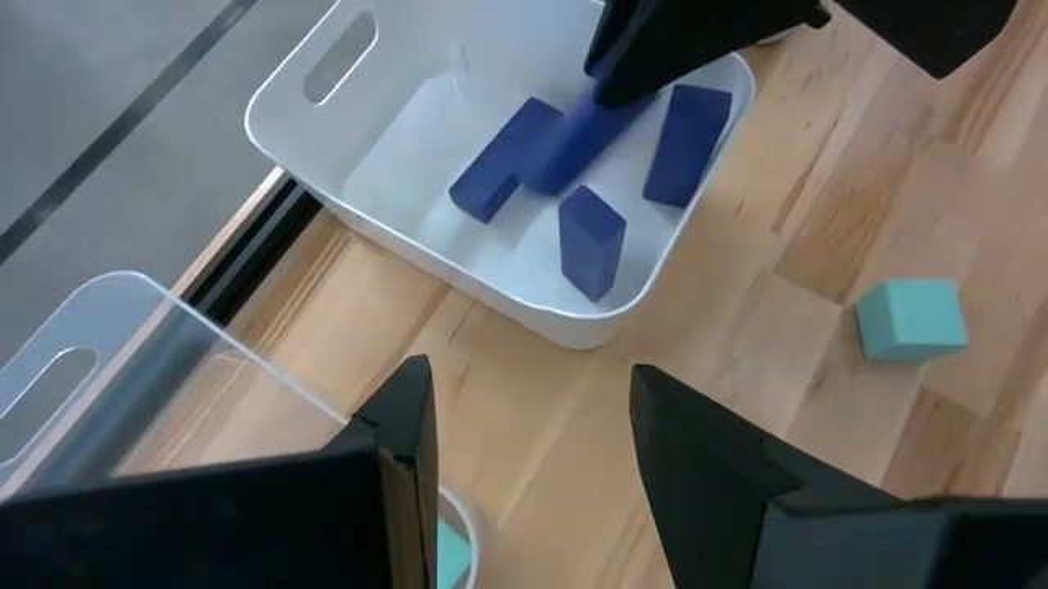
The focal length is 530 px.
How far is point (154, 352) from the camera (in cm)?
26.6
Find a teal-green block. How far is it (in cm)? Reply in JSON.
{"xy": [911, 318], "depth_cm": 23.1}
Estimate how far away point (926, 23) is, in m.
0.16
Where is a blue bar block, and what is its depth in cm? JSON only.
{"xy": [591, 221], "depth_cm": 20.6}
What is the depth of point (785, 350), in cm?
26.0
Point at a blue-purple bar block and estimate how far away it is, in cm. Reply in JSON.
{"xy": [485, 185], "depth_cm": 28.4}
